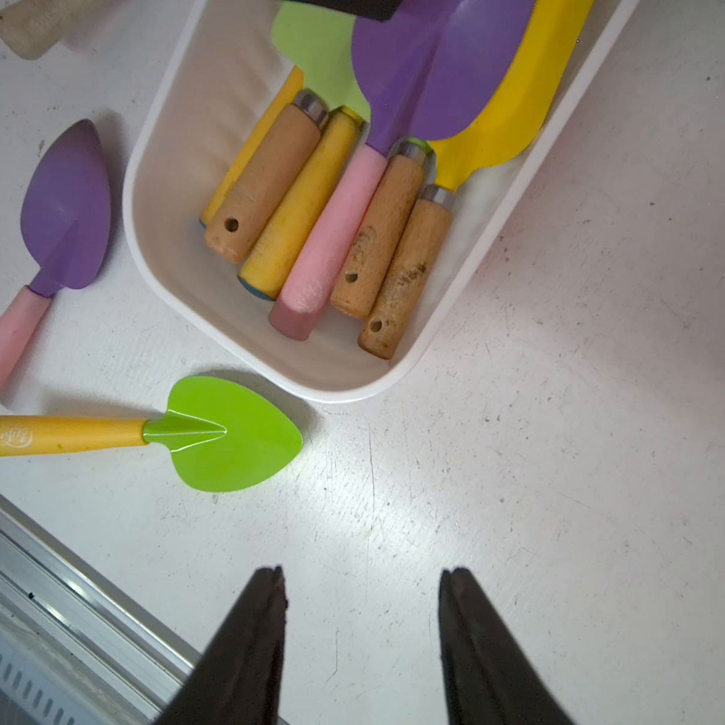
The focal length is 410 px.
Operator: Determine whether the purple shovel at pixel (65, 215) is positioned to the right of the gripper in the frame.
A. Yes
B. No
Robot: B. No
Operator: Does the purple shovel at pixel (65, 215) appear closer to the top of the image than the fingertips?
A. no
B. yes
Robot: B. yes
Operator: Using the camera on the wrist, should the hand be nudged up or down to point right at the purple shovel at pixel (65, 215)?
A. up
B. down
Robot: A. up
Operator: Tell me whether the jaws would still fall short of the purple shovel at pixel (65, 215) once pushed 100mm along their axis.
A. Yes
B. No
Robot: A. Yes
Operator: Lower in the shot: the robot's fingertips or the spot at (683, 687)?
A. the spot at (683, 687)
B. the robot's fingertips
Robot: A. the spot at (683, 687)
